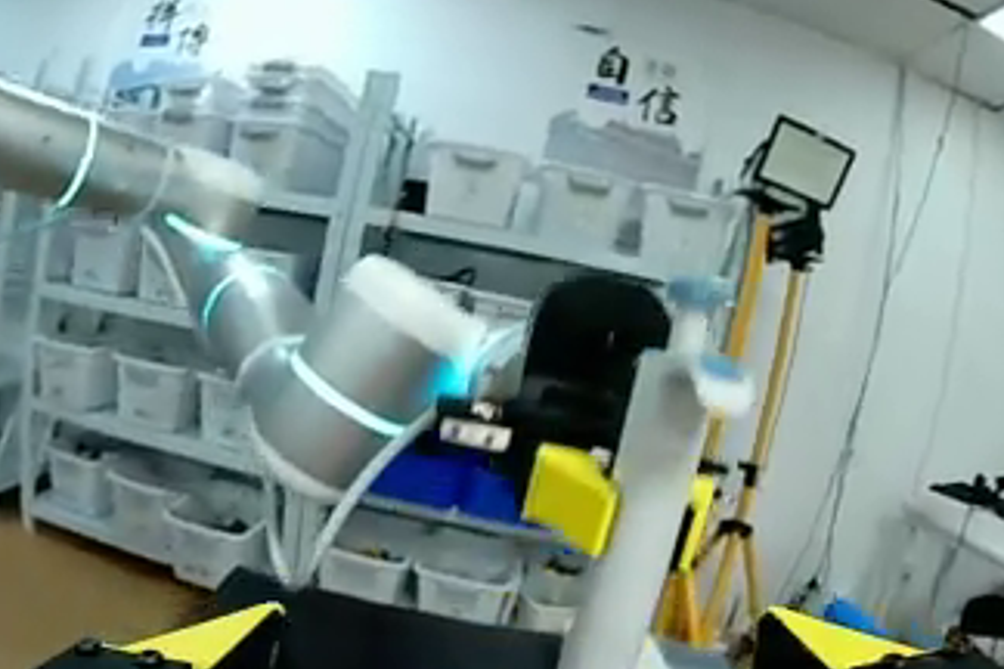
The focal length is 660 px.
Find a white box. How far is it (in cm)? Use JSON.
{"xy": [475, 181], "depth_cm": 183.1}
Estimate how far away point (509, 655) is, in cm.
74.7
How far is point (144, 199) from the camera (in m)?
0.579
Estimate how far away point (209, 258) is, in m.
0.598
